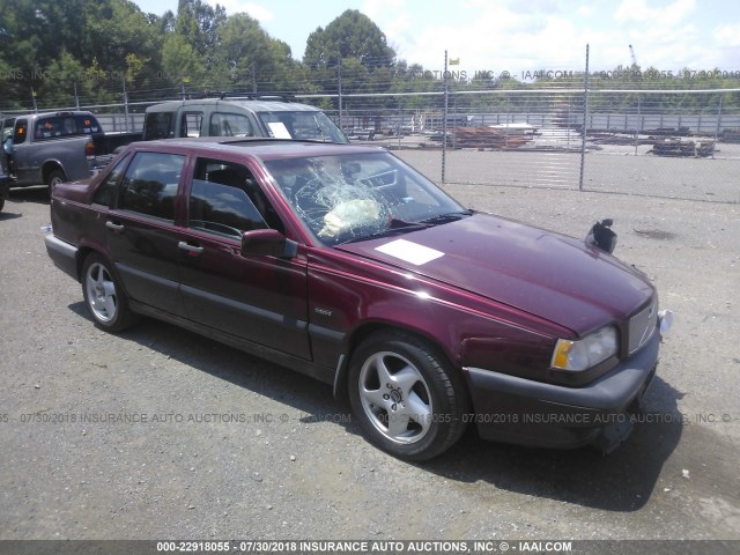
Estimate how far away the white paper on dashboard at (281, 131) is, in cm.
900.8
